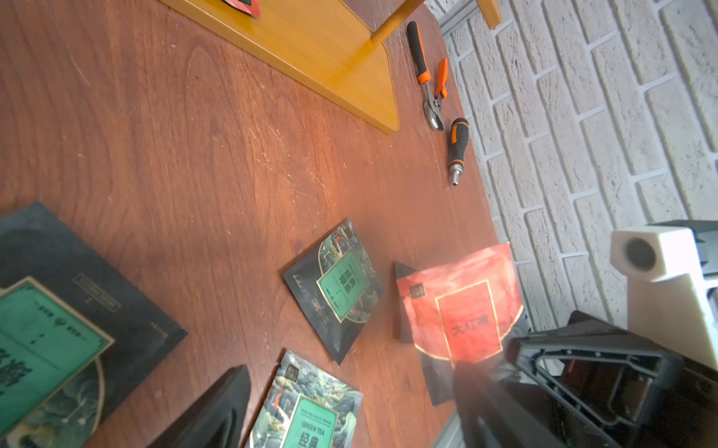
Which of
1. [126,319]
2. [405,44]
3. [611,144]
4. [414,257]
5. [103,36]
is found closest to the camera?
[126,319]

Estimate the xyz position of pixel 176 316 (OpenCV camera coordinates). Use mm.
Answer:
(-93, 42, 132)

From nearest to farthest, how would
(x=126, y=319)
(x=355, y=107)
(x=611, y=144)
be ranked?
(x=126, y=319), (x=355, y=107), (x=611, y=144)

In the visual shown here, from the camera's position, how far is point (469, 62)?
0.666 metres

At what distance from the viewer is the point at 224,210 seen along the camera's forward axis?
0.162m

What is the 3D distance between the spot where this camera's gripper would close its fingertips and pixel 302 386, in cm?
9.6

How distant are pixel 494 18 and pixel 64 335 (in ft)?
1.211

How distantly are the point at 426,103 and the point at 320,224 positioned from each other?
13.37 inches

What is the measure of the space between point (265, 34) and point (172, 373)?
23.5 cm

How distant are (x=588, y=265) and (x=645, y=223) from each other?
0.380ft

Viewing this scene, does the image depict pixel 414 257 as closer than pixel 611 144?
Yes

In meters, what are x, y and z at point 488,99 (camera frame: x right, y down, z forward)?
(0.344, -0.315, 0.642)

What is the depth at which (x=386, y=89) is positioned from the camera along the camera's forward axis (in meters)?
0.336

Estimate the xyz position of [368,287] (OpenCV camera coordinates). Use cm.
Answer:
(1.4, 5.0, 23.8)

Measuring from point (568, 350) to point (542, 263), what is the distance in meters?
0.503

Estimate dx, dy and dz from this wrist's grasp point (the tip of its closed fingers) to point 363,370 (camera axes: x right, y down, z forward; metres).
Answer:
(0.009, 0.061, 0.118)

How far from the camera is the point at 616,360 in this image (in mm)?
166

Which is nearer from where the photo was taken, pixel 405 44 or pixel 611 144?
pixel 405 44

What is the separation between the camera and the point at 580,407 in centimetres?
16.8

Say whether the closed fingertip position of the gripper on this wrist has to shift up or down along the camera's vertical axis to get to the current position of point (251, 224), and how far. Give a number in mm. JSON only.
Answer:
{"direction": "up", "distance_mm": 54}

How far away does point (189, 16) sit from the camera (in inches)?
6.77

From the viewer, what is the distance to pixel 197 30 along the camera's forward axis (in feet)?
0.578

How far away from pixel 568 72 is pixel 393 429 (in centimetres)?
71.5

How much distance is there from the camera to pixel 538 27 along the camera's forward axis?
0.566 meters

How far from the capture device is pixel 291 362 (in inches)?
6.67

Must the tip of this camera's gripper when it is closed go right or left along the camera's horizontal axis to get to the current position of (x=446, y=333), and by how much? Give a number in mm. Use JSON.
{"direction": "right", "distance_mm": 69}

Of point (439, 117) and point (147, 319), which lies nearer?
point (147, 319)
